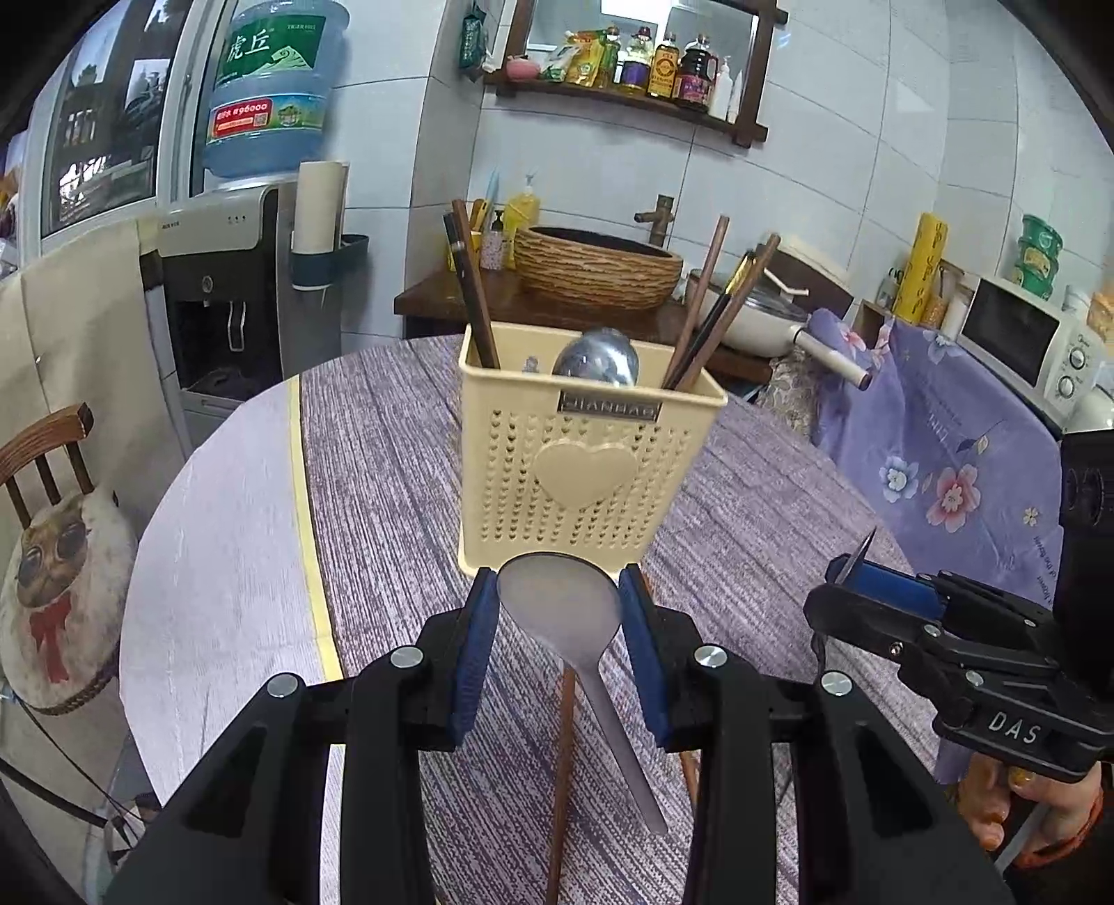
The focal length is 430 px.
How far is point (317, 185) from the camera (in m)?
0.50
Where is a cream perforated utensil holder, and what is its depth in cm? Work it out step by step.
Pixel: (574, 466)
Edge pixels: (461, 448), (698, 450)
Size in the image = √((698 - 461)² + (450 - 448)²) = 237 px
Physical size ≈ 13.1 cm
Distance from the camera = focal length × physical size / size in the image = 430 × 13.1 / 237 = 23.8 cm
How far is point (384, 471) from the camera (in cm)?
35.2
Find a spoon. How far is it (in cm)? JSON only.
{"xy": [558, 598], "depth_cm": 12.3}
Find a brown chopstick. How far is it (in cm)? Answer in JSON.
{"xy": [721, 224], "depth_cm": 24.7}
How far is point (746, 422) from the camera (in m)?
0.56
